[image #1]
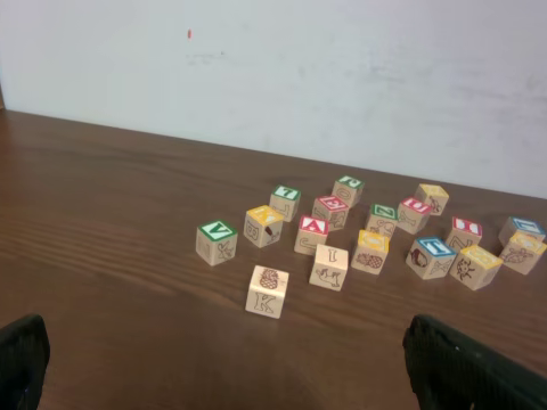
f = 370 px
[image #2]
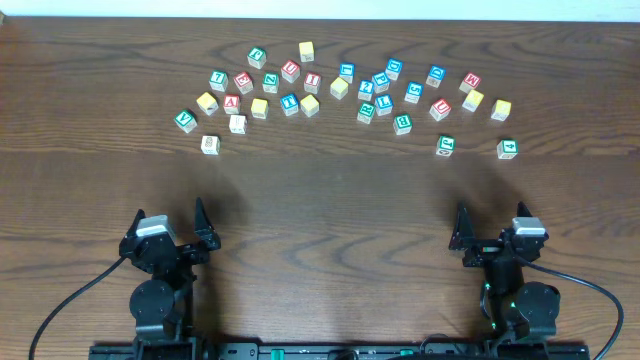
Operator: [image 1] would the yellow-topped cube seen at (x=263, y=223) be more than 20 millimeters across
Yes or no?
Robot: yes
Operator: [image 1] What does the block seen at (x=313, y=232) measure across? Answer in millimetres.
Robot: around 29 millimeters
